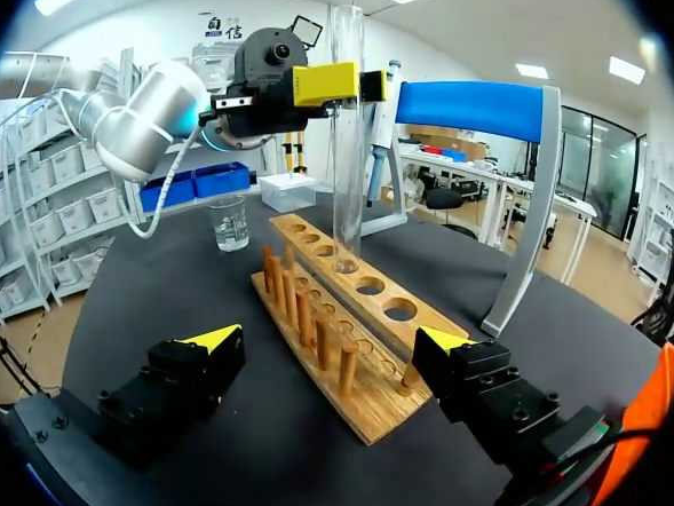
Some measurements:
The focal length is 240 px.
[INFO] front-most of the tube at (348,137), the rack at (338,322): tube
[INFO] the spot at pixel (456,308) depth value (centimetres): 26.0
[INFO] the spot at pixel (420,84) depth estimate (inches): 10.3
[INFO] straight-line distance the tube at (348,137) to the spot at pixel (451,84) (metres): 0.219
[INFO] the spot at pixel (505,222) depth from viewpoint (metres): 2.270
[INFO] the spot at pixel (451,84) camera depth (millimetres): 225
